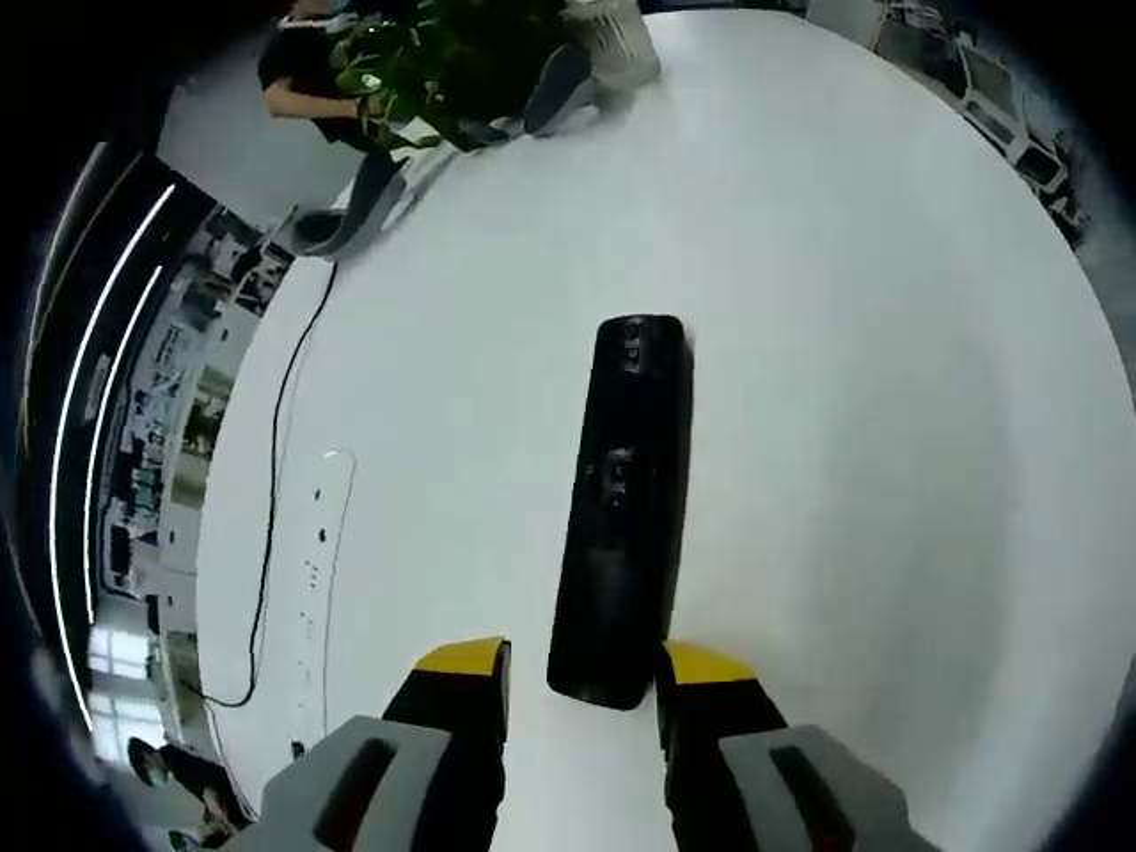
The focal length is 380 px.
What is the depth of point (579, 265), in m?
0.194
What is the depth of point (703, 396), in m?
0.148
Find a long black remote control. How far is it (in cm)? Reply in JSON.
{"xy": [620, 512], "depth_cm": 13.0}
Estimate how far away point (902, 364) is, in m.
0.117
